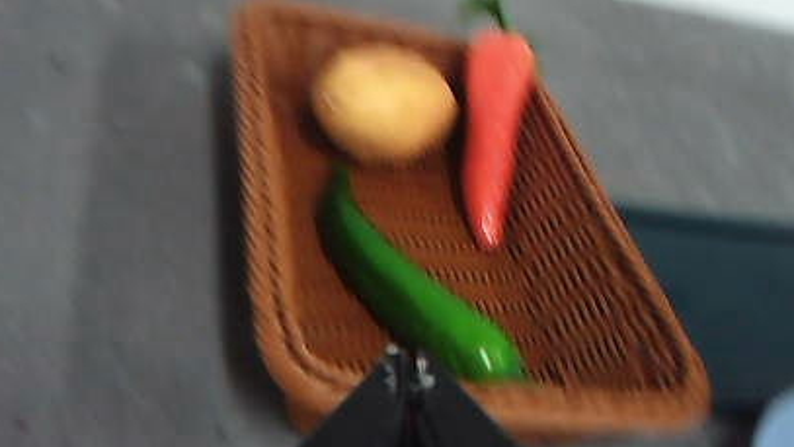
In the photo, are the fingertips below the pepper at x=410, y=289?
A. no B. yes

B

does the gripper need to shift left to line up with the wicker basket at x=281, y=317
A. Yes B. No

A

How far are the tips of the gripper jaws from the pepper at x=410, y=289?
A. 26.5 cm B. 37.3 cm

A

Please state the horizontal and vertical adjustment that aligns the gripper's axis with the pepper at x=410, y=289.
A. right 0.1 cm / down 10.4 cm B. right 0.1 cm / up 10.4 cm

A

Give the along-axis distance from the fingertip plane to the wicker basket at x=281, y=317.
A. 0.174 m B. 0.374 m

A

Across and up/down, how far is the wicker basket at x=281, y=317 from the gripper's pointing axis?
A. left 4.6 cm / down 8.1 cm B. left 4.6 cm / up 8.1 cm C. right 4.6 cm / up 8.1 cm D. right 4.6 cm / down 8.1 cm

A

